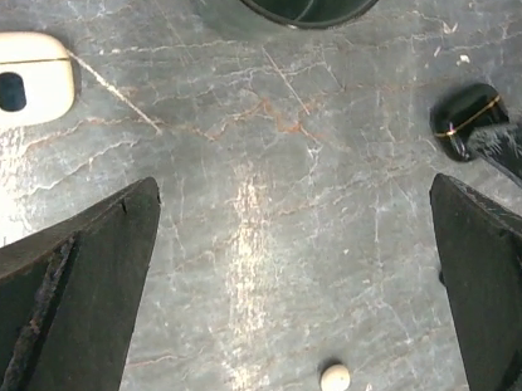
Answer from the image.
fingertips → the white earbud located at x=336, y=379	211 mm.
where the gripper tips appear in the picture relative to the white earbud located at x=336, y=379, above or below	Above.
